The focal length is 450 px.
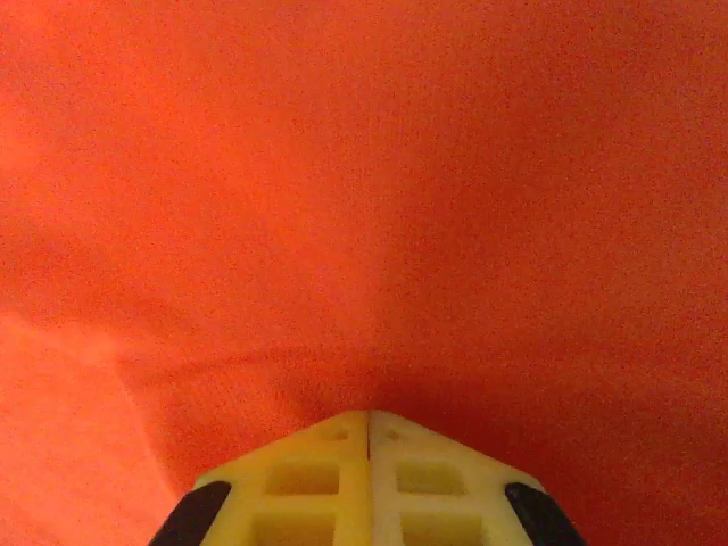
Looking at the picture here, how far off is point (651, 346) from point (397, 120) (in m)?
0.059

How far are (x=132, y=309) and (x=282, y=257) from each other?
0.141ft

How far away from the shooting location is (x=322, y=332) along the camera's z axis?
0.093 meters

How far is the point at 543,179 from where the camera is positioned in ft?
0.249

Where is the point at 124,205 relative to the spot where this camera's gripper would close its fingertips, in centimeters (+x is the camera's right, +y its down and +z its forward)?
(-5.5, -4.9, 0.7)

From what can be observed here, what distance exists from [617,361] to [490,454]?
33mm

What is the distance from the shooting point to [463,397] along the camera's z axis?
0.092 meters

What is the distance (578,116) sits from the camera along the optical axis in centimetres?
7.1

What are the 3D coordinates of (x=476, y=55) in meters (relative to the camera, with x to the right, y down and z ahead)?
(0.018, -0.034, 0.070)

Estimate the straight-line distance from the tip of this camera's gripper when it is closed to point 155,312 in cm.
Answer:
5.7

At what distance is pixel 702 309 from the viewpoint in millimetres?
73

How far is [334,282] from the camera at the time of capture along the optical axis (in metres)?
0.089

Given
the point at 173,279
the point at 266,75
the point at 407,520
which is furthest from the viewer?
the point at 173,279

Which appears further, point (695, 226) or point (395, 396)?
point (395, 396)

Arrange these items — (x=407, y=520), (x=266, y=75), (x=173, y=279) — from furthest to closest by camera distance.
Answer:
(x=173, y=279) → (x=266, y=75) → (x=407, y=520)

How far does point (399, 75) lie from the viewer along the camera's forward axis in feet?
0.240

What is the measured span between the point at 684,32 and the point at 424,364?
68 mm

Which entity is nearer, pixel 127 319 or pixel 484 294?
pixel 484 294

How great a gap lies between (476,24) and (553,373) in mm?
63

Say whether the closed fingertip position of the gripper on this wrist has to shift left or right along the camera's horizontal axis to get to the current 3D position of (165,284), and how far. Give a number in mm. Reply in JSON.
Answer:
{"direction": "left", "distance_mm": 47}

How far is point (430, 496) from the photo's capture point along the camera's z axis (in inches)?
2.40

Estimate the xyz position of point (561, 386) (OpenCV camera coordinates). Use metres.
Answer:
(0.038, 0.022, 0.085)

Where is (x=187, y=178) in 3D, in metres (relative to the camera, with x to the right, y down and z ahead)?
(-0.037, -0.020, 0.094)

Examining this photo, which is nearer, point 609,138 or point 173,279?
point 609,138

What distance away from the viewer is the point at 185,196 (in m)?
0.095

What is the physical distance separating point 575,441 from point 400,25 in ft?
0.272
